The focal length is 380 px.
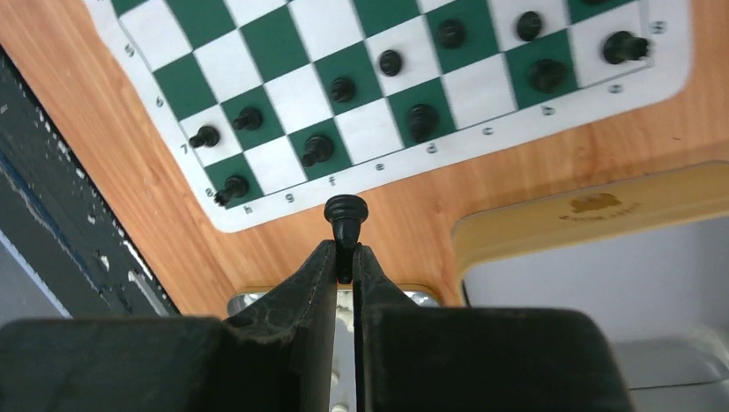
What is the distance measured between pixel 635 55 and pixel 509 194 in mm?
105

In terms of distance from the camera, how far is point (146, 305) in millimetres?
361

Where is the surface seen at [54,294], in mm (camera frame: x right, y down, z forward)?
(-309, 88, 369)

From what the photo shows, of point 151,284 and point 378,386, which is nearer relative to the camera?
point 378,386

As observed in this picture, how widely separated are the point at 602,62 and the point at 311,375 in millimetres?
238

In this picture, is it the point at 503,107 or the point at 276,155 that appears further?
the point at 276,155

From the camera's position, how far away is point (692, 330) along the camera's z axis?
0.282 metres

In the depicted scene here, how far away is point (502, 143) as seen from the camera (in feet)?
0.805

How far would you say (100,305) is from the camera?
0.366 meters

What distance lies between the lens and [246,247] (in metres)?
0.313

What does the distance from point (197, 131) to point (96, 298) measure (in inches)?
8.74

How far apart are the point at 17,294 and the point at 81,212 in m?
0.145

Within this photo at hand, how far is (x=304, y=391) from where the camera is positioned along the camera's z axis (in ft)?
0.198

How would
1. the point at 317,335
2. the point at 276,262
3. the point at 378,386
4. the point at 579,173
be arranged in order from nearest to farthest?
the point at 378,386
the point at 317,335
the point at 579,173
the point at 276,262

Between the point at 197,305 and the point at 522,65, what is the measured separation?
0.331 metres

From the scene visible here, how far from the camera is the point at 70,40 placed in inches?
10.32

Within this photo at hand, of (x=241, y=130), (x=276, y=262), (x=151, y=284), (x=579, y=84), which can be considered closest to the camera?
(x=579, y=84)

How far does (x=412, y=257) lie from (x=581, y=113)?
0.149 meters

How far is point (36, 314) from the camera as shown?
38.7cm

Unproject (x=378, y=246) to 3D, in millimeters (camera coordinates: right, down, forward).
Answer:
(11, 32, 293)

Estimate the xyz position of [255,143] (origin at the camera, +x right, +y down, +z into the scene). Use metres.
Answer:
(-0.079, -0.045, 0.272)

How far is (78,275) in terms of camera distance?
354 mm

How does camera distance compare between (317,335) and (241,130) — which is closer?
(317,335)
